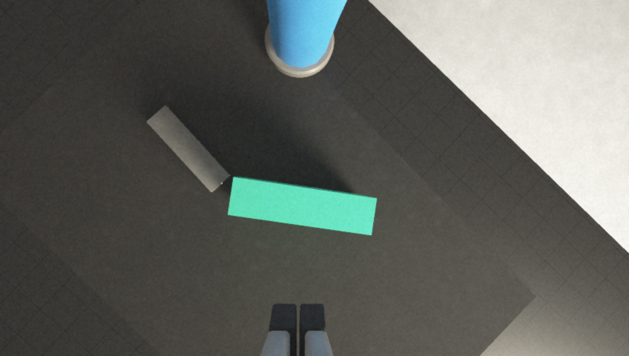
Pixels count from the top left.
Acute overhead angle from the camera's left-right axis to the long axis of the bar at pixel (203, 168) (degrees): 48°
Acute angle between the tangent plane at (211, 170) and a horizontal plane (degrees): 0°
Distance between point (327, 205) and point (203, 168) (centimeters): 19.2 cm
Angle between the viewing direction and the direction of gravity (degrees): 4°
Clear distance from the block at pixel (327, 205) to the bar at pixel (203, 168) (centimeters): 1.7 cm
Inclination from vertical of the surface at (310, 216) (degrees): 90°
